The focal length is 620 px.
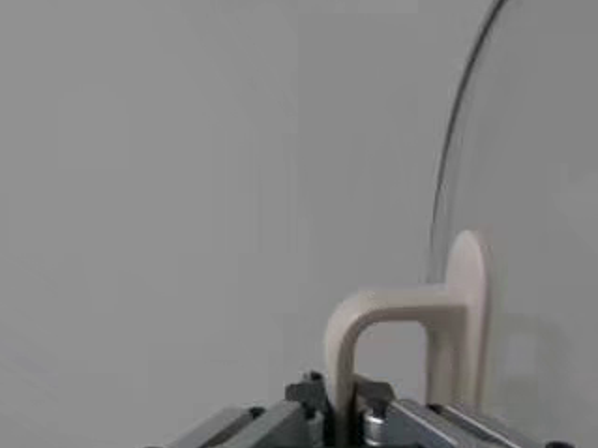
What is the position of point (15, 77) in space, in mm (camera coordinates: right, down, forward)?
(-259, -133, 567)

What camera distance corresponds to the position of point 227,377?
0.588 meters

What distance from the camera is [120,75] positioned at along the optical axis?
0.554 metres

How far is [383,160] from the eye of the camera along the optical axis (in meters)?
0.536

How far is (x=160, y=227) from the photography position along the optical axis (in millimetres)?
572

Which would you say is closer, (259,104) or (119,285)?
(259,104)

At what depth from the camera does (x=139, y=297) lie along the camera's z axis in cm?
58.6

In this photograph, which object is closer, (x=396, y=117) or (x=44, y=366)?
(x=396, y=117)

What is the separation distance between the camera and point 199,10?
21.03 inches

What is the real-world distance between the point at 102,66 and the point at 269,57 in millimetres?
152

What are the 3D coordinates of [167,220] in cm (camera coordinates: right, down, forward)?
(-12.1, -0.3, 57.0)

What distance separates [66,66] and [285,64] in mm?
200

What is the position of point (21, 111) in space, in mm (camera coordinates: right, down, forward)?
(-256, -103, 572)

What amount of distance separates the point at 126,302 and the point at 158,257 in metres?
0.056

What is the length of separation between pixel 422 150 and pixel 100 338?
0.353 m

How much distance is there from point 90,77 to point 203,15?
0.385ft

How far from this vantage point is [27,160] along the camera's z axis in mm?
579

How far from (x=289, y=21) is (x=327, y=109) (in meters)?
0.080

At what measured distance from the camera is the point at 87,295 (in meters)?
0.593

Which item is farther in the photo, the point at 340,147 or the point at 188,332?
the point at 188,332

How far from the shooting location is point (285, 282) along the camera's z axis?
565 mm
